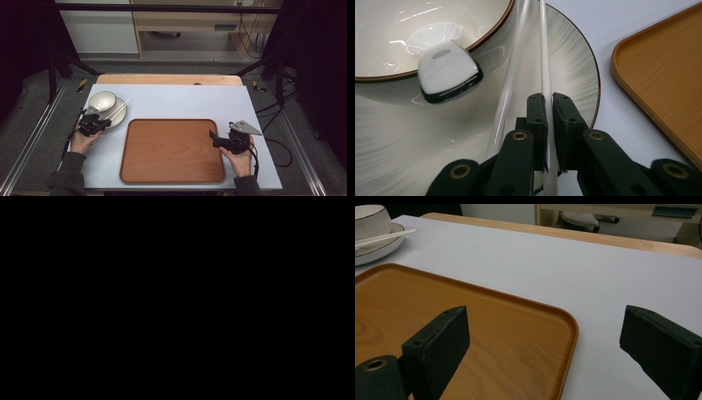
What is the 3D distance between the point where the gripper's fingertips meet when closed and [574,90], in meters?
0.033

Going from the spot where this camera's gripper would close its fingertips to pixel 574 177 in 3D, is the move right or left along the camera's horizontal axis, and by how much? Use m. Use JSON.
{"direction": "right", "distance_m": 0.021}

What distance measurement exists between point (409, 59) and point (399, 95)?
59 mm

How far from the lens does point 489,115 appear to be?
13.3 centimetres

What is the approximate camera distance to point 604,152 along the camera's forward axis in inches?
2.40

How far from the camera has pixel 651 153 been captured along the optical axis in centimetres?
12.7

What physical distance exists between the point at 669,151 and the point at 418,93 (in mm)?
165

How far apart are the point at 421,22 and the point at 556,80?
113 millimetres

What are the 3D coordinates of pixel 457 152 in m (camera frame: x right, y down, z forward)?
(-0.048, 0.037, 0.120)

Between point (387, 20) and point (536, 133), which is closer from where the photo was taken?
point (536, 133)

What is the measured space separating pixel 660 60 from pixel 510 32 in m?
0.147

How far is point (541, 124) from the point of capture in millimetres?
75

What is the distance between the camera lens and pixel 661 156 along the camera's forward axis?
0.126 m

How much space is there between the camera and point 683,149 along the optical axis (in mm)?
121

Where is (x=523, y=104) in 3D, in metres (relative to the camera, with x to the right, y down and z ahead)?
(-0.004, 0.005, 0.137)

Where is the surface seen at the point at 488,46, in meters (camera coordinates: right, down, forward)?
(-0.019, -0.024, 0.081)

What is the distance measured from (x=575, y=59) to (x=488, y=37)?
0.267ft

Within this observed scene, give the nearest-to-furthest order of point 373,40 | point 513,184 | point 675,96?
point 513,184
point 373,40
point 675,96

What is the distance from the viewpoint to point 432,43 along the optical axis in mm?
133

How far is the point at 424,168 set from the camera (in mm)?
112

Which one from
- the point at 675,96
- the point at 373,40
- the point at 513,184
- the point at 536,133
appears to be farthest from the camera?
the point at 675,96

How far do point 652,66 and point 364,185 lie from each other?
0.221m

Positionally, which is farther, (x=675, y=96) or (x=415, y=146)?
(x=675, y=96)

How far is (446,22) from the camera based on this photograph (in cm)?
13.9

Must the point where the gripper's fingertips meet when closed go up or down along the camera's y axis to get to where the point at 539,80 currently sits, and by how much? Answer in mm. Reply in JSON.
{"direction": "up", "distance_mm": 22}

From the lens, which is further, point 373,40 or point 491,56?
point 373,40

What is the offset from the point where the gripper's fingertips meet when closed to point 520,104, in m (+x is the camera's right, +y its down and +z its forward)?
(-0.016, -0.002, 0.024)
